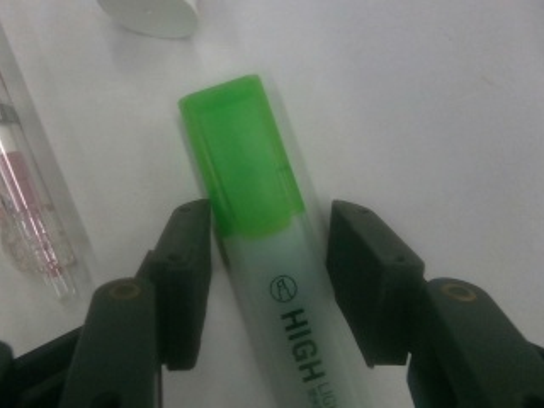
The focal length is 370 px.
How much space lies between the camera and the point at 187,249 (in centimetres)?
7.1

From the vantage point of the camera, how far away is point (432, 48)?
11.5cm

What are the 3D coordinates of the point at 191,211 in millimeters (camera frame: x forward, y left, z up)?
(94, 21, -2)

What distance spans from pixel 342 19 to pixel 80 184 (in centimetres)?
9.2

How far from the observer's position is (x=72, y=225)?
103 mm

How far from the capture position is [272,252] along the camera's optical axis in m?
0.094

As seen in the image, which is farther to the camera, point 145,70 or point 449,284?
point 145,70

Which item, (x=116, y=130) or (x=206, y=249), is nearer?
(x=206, y=249)

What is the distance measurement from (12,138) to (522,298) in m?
0.157

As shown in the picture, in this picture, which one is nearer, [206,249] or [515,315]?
[206,249]

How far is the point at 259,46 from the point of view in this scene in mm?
109

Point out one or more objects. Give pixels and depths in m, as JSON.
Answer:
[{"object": "pale translucent barrel", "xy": [288, 305], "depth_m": 0.094}]

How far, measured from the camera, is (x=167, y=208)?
0.105 metres

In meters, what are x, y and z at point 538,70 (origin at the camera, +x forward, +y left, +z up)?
(0.118, -0.079, 0.040)

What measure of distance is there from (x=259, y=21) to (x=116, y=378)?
10.1 centimetres

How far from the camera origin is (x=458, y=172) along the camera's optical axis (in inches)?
4.51

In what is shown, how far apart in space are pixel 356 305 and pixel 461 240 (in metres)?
0.053

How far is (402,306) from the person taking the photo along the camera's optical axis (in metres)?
0.071
